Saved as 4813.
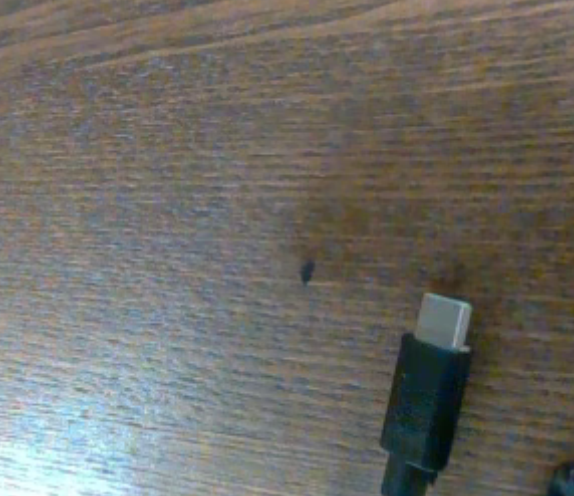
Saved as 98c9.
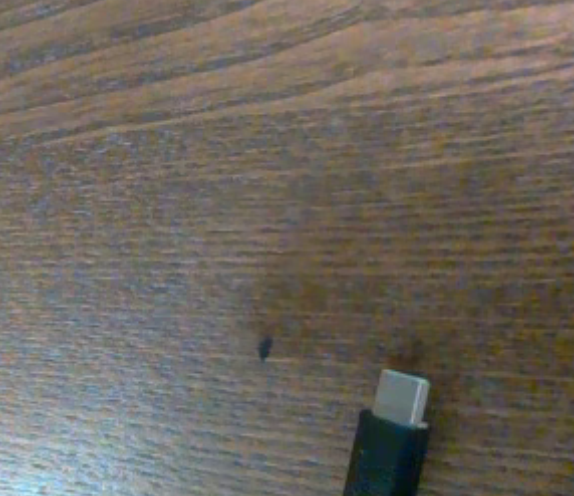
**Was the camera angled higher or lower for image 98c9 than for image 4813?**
higher

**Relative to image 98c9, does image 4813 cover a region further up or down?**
down

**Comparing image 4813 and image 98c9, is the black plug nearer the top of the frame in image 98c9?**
no

